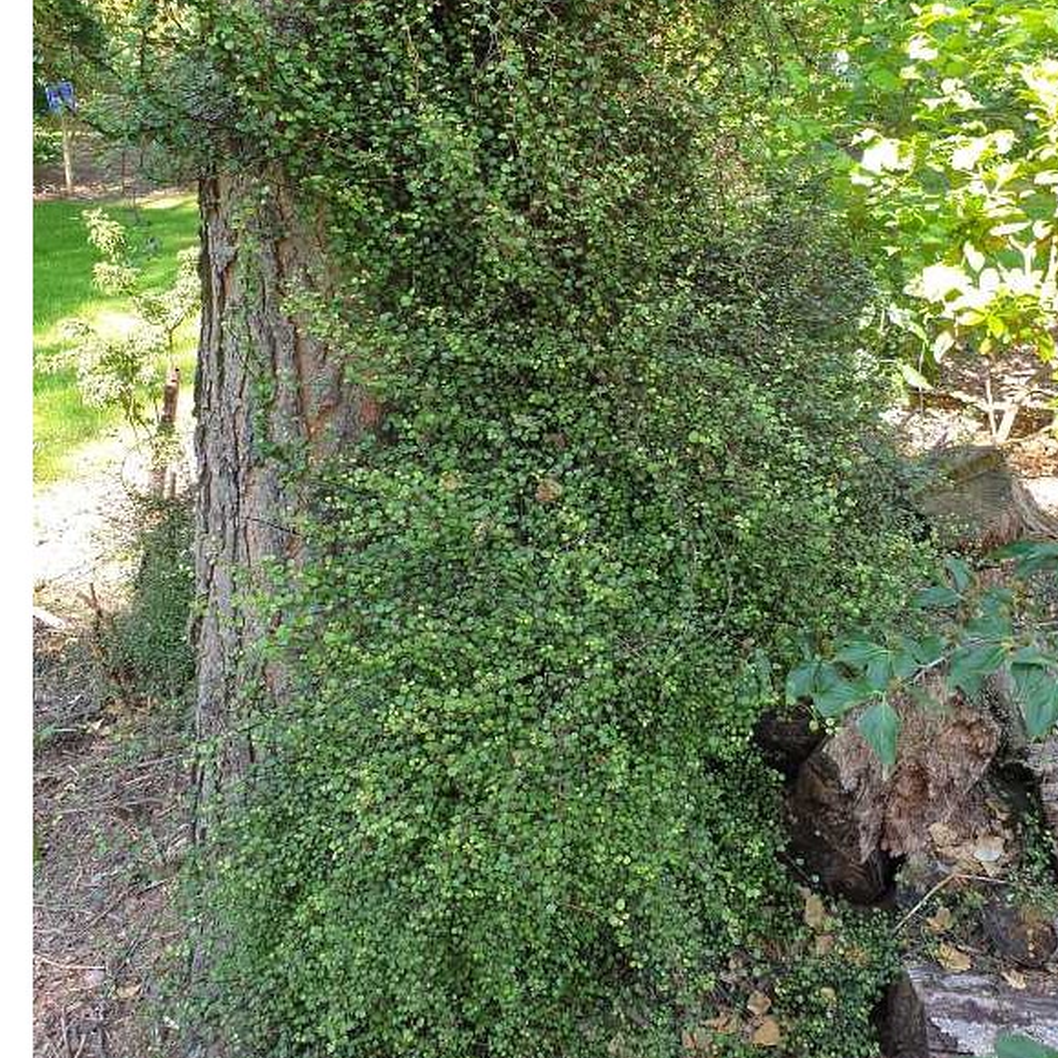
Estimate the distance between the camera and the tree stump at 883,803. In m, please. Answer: 1.83 metres
